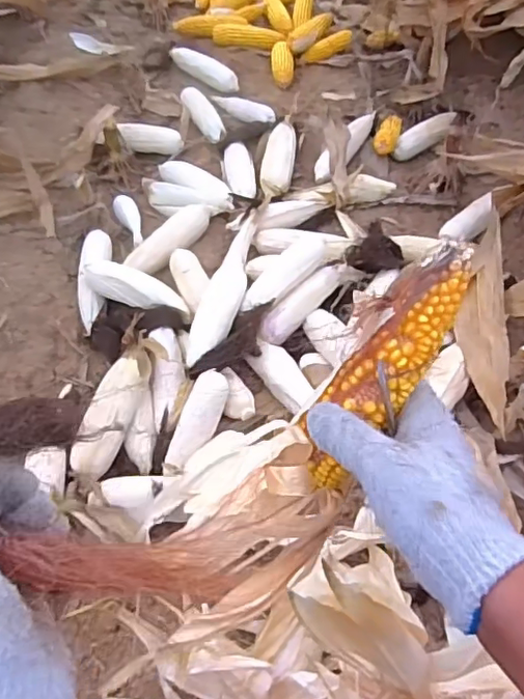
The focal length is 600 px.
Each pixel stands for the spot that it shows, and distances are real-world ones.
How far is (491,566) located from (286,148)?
103.7 cm

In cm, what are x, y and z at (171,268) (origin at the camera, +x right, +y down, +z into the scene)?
(-15.7, -14.2, 104.5)

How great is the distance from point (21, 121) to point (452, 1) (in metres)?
0.981

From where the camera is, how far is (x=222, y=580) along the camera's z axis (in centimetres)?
35.3

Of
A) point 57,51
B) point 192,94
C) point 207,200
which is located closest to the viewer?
point 207,200

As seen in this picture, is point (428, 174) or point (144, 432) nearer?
point (144, 432)

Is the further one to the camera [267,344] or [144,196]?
[144,196]

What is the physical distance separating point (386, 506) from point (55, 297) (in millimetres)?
860

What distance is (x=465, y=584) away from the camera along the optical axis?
316 millimetres

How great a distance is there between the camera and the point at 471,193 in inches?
49.52

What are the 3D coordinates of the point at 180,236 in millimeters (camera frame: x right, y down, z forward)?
(-148, -204, 1079)

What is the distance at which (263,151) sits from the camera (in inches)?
48.48

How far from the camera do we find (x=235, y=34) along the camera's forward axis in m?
1.466

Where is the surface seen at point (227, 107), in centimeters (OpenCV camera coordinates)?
(-7.7, -54.8, 133.9)

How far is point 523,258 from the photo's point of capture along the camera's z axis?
110.1 centimetres

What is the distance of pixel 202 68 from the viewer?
1397 mm

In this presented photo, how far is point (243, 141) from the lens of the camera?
4.191 feet

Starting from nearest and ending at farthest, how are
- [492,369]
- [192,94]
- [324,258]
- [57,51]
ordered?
[492,369] < [324,258] < [192,94] < [57,51]

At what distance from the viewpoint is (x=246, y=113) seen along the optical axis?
1301mm

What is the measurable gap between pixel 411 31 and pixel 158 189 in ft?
2.437

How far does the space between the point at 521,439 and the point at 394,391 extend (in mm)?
499

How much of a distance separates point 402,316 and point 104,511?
219mm

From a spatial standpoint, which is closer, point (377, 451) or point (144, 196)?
point (377, 451)
